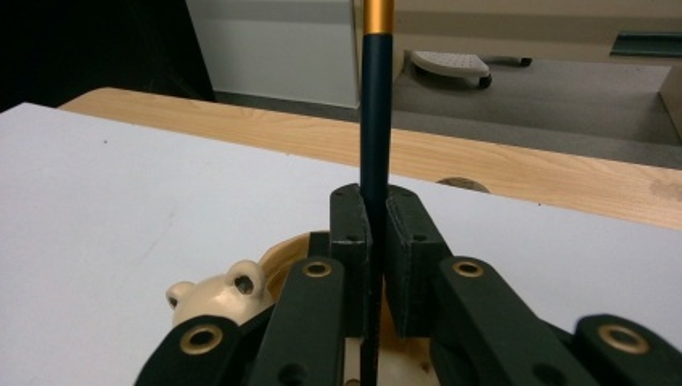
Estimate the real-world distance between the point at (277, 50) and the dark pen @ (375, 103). Approximately 146.1 cm
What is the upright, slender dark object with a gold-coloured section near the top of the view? It looks like a pen or pencil.
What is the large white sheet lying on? A wooden table
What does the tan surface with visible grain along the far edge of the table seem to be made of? It seems to be made of wood or a wood-look laminate.
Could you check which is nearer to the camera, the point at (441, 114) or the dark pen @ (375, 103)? The dark pen @ (375, 103)
